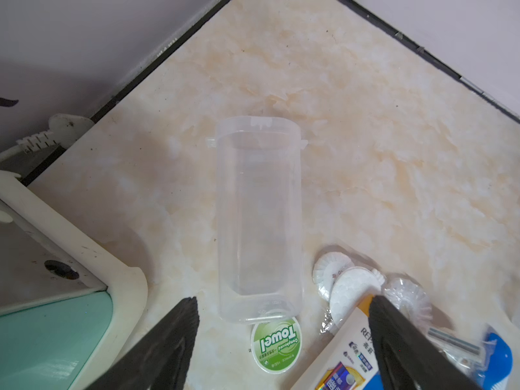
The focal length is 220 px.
How wide does the hand have to open to take the green towel disc in meters?
0.044 metres
So how far away from us is the green towel disc in this picture in meters?
0.193 metres
